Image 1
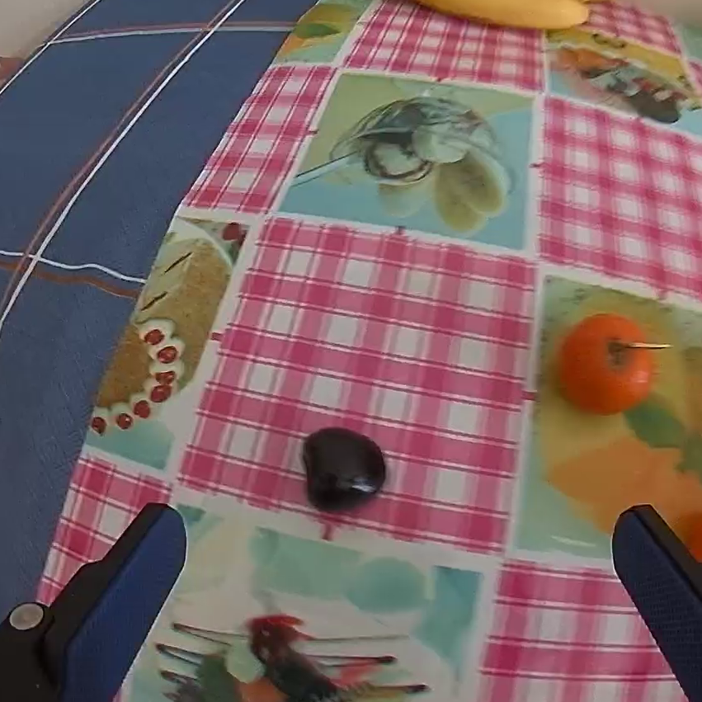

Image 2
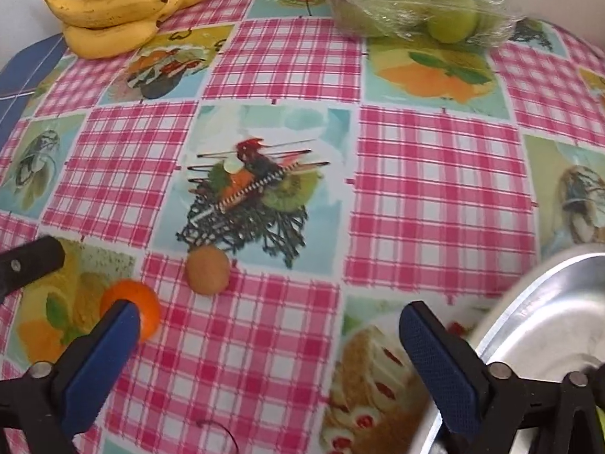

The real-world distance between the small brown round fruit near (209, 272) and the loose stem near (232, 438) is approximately 9 cm.
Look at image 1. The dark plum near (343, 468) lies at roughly 16 cm from the camera.
